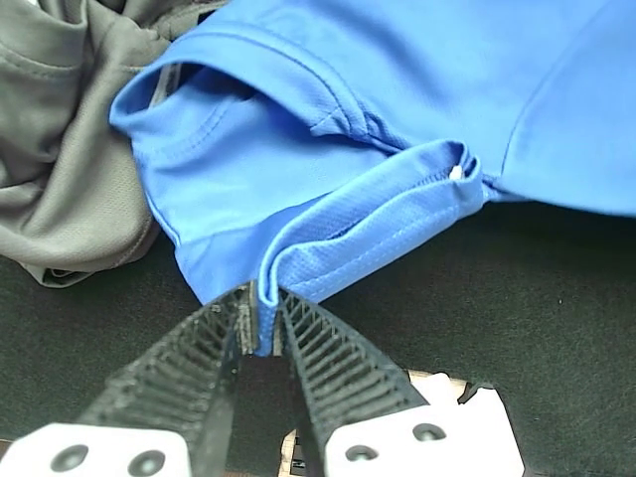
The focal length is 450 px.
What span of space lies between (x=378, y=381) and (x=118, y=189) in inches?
7.43

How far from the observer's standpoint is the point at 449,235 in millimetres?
269

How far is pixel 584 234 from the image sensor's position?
255 millimetres

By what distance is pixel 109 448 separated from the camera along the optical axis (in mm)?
71

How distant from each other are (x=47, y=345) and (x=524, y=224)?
316 millimetres

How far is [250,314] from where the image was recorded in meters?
0.123

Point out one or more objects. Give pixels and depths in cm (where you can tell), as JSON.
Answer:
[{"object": "blue shirt", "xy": [397, 89]}, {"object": "grey shirt", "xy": [60, 149], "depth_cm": 22.5}]

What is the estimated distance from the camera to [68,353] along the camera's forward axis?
30.8 centimetres

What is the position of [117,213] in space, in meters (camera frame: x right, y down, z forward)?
(-0.098, -0.010, 0.237)

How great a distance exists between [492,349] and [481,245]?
0.066 m

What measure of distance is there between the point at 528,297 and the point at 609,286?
0.146ft

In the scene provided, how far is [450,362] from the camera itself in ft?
0.933

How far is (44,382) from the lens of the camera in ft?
1.040

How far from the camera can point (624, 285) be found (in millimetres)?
259

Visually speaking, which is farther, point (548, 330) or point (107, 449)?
point (548, 330)

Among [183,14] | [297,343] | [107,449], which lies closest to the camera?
[107,449]

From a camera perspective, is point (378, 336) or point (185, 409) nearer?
point (185, 409)

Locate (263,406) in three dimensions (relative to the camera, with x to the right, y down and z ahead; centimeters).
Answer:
(-2.8, 11.4, 29.5)
